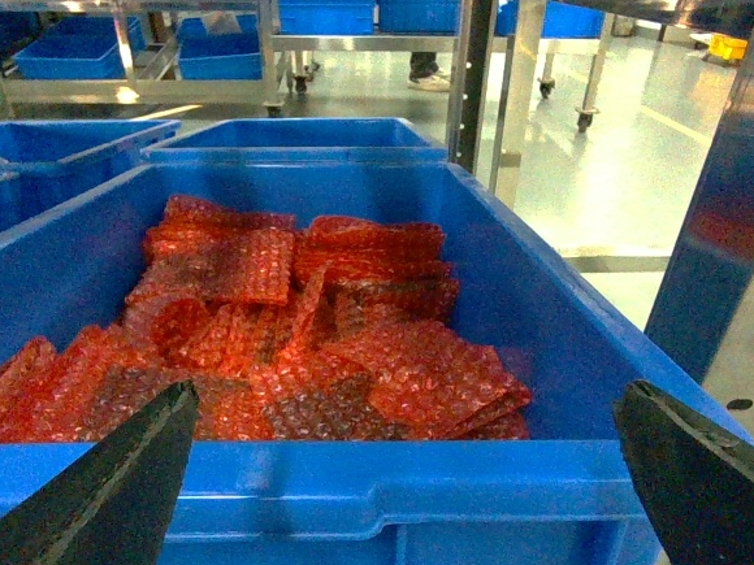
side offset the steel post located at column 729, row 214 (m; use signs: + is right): +0.159
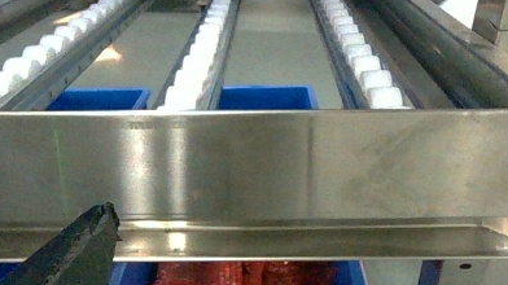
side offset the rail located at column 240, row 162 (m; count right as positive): -0.030
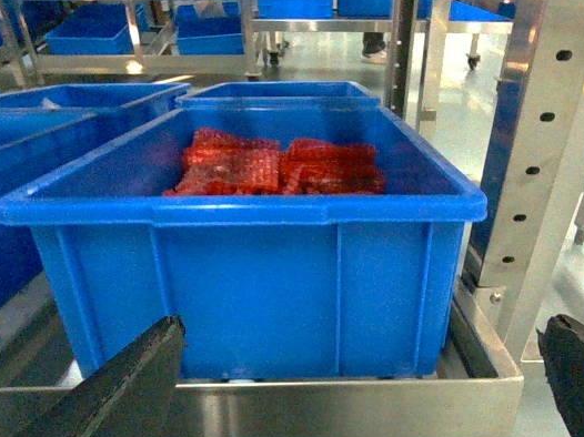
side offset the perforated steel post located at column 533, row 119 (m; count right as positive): +0.169
